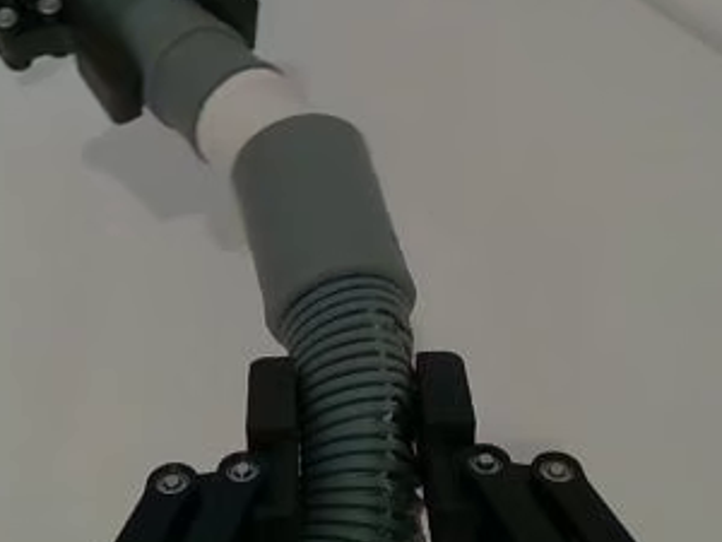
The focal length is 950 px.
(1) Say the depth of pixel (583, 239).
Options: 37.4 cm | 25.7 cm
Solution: 37.4 cm
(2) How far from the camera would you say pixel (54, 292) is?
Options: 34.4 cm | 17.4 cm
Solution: 34.4 cm
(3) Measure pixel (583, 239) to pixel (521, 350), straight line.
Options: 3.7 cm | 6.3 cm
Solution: 6.3 cm
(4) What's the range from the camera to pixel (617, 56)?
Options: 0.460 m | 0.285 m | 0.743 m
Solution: 0.460 m
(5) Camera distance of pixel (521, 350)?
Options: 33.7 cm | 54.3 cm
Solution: 33.7 cm
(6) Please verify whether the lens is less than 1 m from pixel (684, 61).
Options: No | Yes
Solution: Yes
